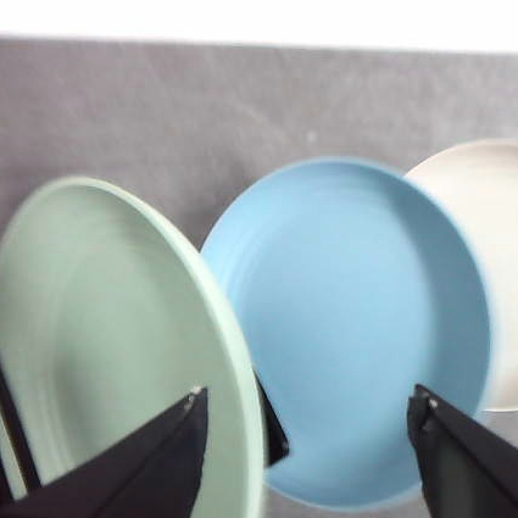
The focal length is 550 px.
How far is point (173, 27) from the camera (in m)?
0.539
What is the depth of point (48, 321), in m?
0.287
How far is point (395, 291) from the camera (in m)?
0.316
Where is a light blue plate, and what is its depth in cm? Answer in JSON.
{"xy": [351, 283], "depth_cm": 33.1}
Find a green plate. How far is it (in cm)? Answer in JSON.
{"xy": [110, 317], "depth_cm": 26.4}
